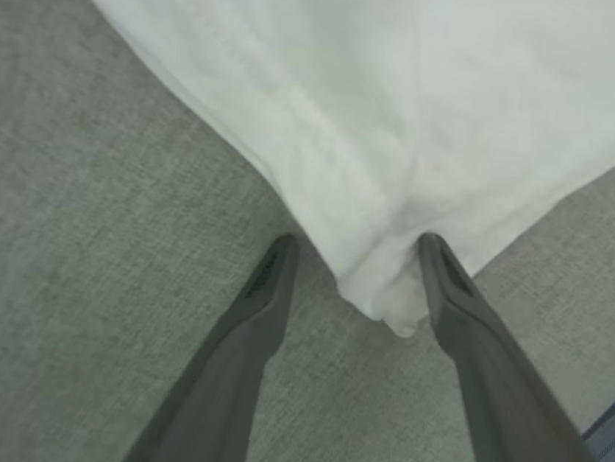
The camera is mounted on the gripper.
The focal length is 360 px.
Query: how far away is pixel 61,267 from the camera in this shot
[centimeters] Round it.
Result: The camera is separated from pixel 61,267 by 10 cm.
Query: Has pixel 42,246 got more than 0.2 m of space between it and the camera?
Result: No
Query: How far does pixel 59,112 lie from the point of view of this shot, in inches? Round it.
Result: The range from the camera to pixel 59,112 is 3 in.
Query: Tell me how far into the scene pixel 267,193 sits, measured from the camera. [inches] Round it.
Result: The z-distance from the camera to pixel 267,193 is 4 in.
